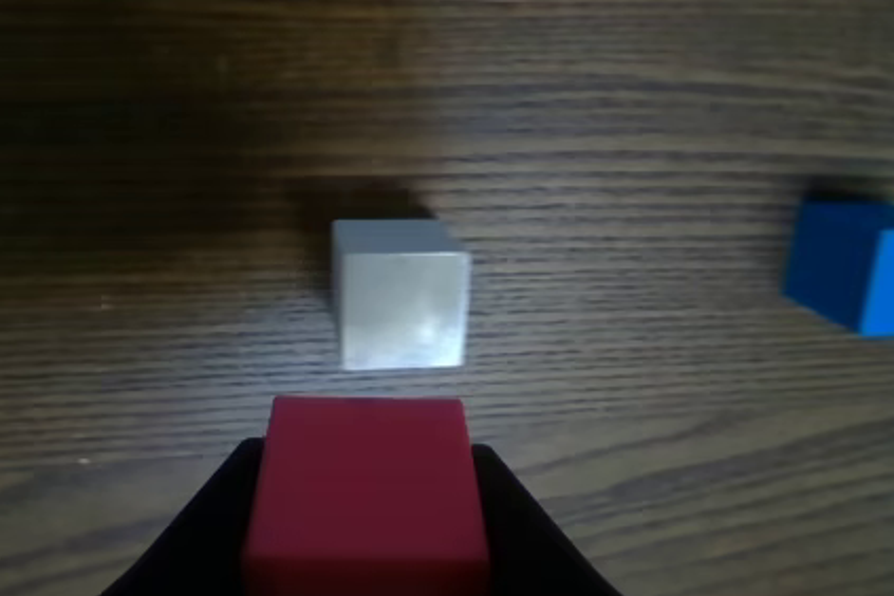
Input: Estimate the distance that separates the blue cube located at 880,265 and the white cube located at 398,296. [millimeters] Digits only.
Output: 109
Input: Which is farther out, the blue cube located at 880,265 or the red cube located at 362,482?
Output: blue cube
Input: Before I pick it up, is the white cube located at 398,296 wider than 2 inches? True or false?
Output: false
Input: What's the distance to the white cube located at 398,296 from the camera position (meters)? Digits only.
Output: 0.141
